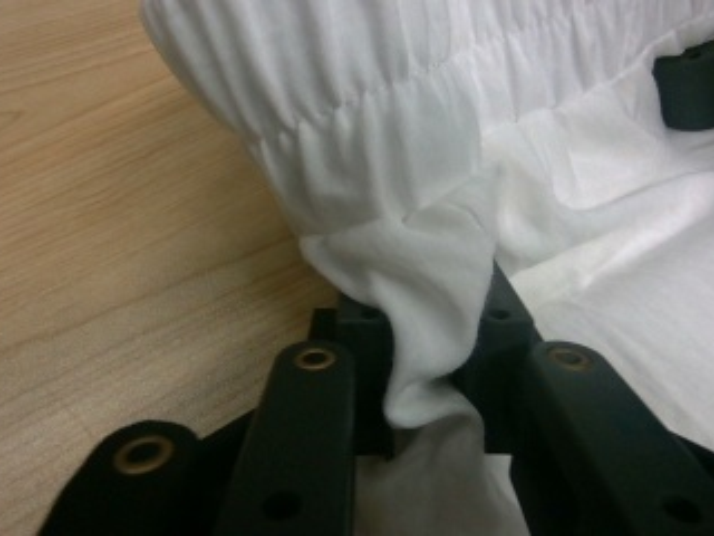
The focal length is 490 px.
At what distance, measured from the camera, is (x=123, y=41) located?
0.481 feet

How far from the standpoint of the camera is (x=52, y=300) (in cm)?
10.8

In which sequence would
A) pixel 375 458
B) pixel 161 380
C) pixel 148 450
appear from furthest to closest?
pixel 161 380, pixel 375 458, pixel 148 450

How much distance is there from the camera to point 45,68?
13.9 cm

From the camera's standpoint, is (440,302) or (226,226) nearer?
(440,302)

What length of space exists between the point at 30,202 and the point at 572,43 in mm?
132

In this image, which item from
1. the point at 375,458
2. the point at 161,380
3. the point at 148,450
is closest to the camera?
the point at 148,450

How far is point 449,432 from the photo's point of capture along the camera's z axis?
3.17 inches

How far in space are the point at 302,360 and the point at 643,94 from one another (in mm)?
111

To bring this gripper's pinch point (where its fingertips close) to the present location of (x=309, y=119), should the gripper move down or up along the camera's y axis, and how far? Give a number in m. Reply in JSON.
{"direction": "up", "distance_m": 0.031}

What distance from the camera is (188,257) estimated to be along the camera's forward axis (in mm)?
115

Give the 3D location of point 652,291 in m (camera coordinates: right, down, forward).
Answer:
(0.061, 0.005, 0.098)

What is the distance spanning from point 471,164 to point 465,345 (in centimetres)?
3.3

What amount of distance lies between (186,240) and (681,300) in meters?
0.110

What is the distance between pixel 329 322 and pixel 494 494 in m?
0.040

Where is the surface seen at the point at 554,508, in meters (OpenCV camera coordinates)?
(0.025, 0.031, 0.061)

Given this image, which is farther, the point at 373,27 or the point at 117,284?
the point at 117,284

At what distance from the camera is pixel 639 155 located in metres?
0.115

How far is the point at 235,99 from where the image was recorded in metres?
0.076

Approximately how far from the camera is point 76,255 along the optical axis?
0.370 ft

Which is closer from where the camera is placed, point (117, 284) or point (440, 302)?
point (440, 302)

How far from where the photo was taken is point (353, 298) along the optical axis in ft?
0.276

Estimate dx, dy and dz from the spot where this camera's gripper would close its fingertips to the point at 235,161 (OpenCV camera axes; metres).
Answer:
(-0.044, -0.036, 0.015)

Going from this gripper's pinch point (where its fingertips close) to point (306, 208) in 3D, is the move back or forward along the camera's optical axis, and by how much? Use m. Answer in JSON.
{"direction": "back", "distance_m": 0.028}

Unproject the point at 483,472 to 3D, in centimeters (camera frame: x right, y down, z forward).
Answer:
(2.1, 3.4, 8.0)

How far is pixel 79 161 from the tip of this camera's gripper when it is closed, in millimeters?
91
